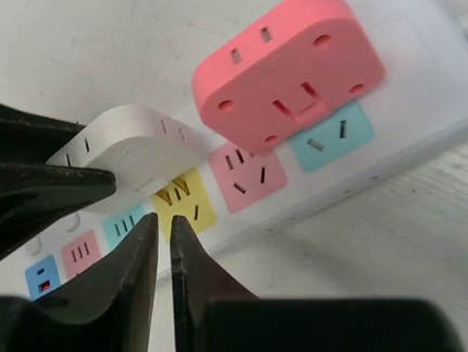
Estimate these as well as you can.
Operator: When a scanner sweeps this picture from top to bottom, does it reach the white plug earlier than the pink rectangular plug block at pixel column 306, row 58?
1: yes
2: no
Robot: 2
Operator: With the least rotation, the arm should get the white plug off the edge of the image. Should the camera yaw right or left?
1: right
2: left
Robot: 1
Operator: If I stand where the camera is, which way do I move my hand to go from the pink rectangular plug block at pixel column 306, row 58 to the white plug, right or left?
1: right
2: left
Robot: 2
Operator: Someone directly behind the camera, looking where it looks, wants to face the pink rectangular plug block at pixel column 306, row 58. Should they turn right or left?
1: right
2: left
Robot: 1
